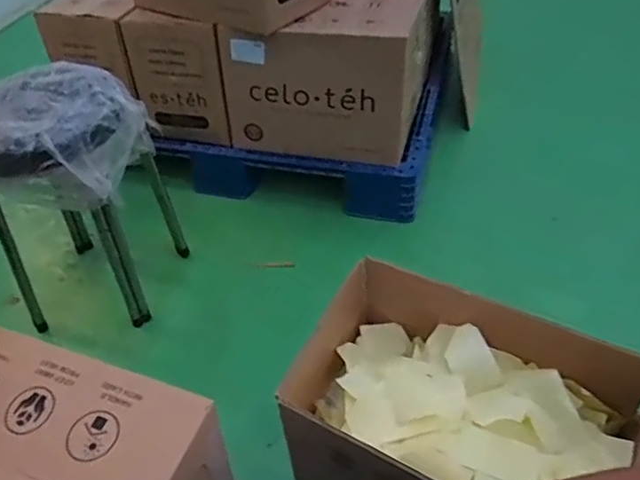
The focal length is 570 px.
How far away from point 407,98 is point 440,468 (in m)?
0.897

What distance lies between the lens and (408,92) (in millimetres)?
1329

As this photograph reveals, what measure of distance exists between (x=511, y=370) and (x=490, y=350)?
0.114ft

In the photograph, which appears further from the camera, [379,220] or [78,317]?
[379,220]

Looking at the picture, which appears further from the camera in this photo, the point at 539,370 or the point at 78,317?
the point at 78,317

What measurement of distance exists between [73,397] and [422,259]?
3.700 feet

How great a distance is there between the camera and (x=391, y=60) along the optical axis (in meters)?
1.261

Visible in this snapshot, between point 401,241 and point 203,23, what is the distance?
29.92 inches

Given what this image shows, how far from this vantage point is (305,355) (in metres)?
0.800

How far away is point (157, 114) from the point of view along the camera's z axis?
1.509 metres

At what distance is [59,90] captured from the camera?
3.316 ft

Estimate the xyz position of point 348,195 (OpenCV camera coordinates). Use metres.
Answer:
(0.071, -0.119, 1.505)

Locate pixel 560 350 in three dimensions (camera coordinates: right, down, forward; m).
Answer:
(0.287, 0.131, 0.727)

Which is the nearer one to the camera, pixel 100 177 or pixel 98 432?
pixel 98 432

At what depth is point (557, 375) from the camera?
73.4 cm

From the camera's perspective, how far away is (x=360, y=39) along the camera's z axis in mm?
1219

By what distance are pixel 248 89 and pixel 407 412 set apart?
3.061 feet

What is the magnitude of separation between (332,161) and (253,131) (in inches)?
8.72

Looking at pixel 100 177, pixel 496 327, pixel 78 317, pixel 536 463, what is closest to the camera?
pixel 536 463

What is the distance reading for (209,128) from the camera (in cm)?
149.3

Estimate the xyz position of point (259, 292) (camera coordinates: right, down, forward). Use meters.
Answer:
(-0.147, 0.124, 1.361)

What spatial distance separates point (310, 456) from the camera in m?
0.723

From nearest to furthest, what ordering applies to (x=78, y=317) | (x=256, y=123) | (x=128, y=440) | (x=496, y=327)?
(x=128, y=440) → (x=496, y=327) → (x=78, y=317) → (x=256, y=123)
